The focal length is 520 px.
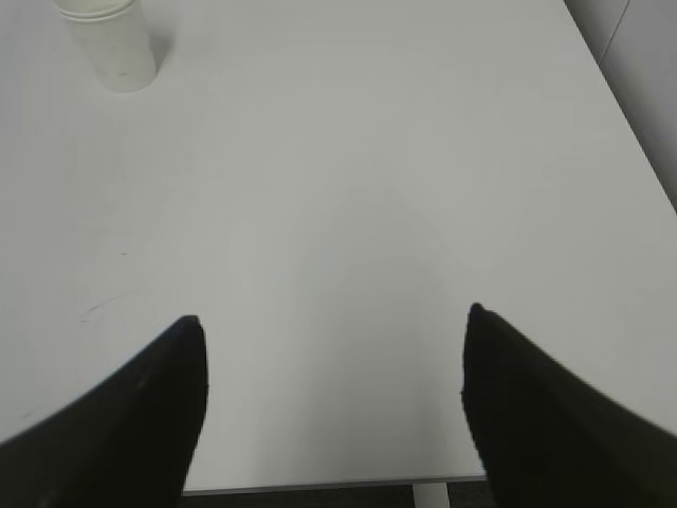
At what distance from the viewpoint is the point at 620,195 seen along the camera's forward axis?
1.399 feet

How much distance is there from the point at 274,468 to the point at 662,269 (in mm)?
308

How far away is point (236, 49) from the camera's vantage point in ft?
1.751

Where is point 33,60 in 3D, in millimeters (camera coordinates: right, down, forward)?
(-304, -172, 517)

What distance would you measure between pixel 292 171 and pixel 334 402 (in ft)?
0.646

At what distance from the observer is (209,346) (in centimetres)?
34.6

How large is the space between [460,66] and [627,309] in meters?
0.282

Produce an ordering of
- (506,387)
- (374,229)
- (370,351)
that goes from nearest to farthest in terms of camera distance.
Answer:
(506,387)
(370,351)
(374,229)

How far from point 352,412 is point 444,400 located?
0.059m

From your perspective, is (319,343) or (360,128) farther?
(360,128)

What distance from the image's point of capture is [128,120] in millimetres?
471

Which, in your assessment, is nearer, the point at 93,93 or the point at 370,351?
the point at 370,351

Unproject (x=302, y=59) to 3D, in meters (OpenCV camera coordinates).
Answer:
(-0.039, -0.177, 0.526)

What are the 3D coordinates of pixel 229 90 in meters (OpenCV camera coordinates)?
(-0.107, -0.138, 0.497)

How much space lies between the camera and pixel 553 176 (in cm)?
43.8

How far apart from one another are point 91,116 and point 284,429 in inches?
13.13

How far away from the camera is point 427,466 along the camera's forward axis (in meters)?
0.306

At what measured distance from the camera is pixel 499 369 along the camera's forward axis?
103mm

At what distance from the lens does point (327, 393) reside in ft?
1.082

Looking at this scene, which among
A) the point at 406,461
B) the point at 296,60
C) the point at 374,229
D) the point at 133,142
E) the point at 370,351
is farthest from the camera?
the point at 296,60

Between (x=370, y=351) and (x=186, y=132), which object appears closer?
(x=370, y=351)

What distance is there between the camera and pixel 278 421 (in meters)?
0.319
